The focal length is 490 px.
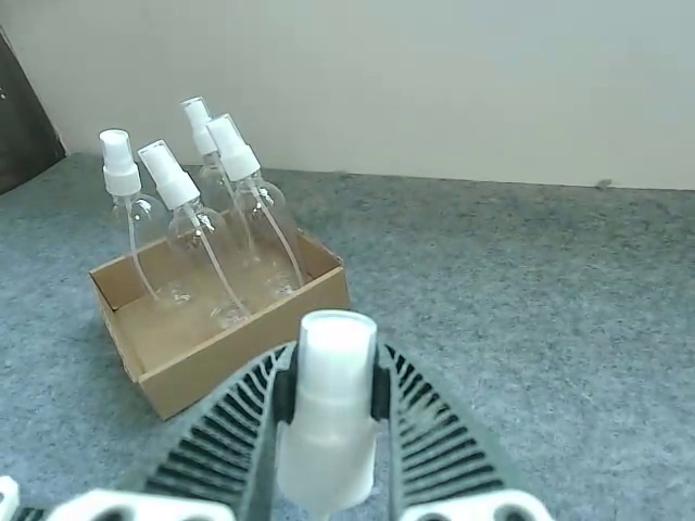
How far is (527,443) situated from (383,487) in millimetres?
81

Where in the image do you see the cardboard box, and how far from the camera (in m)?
[251, 335], 0.322 m

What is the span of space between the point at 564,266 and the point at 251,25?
0.378 meters

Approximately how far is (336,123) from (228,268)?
248 mm

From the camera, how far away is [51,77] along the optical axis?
25.66 inches

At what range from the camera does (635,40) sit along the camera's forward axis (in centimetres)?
37.5

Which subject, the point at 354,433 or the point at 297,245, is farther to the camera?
the point at 297,245

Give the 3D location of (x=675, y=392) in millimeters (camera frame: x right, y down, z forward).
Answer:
(179, 75, 278)

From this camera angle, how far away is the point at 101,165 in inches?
26.63

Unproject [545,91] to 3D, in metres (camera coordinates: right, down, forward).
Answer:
(0.160, -0.145, 0.423)

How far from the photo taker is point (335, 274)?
0.342 m

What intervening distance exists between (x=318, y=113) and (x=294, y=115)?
0.030 meters

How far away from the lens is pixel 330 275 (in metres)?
0.342

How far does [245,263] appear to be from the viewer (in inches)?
16.91

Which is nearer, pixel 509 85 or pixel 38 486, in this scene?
pixel 38 486

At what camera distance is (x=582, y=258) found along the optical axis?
0.378m

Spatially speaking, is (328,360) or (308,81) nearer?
(328,360)

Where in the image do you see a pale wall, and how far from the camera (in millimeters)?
(457, 76), 444 millimeters

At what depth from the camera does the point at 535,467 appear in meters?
0.256
